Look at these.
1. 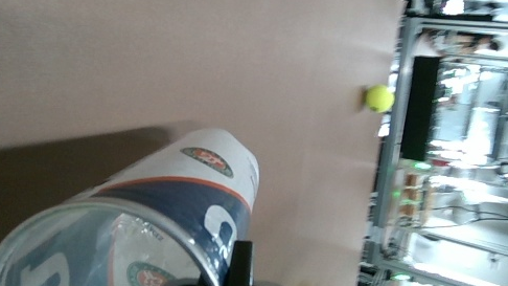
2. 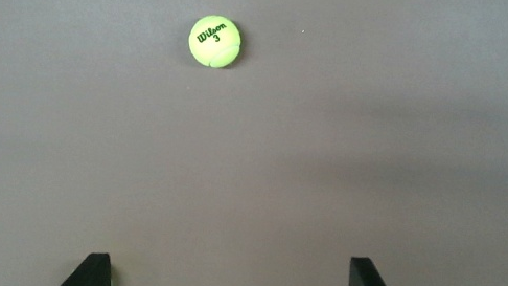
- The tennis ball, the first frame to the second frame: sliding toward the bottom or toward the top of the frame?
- toward the top
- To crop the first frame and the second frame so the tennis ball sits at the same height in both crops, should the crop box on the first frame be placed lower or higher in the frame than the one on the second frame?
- lower
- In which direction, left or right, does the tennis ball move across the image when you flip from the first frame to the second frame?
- left
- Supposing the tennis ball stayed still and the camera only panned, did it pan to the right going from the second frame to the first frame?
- no
